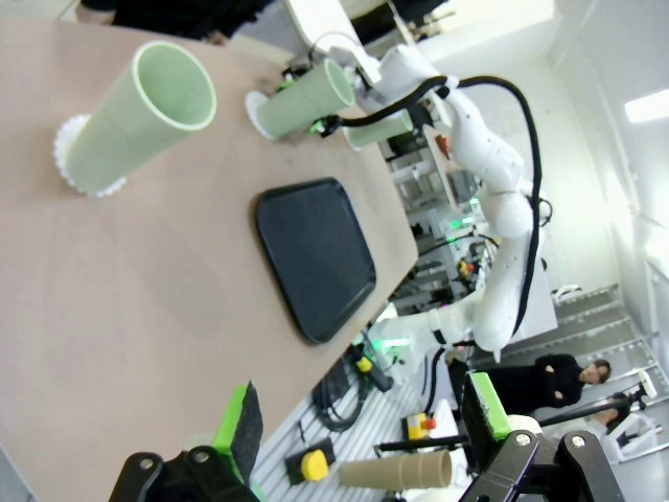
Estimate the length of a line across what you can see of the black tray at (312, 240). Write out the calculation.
True span ~ 26.4 cm
Edge pixels: (291, 186), (345, 321)
Span in pixels = sqrt((345 - 291)**2 + (321 - 186)**2) = 145 px
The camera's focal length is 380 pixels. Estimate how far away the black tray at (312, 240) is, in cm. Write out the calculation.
Depth = focal length * true span / span in pixels = 380 * 26.4 / 145 = 69.2 cm
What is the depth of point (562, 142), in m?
4.11
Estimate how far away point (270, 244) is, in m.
0.58
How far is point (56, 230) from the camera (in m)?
0.29
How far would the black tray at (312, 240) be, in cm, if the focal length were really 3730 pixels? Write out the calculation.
Depth = focal length * true span / span in pixels = 3730 * 26.4 / 145 = 679.1 cm
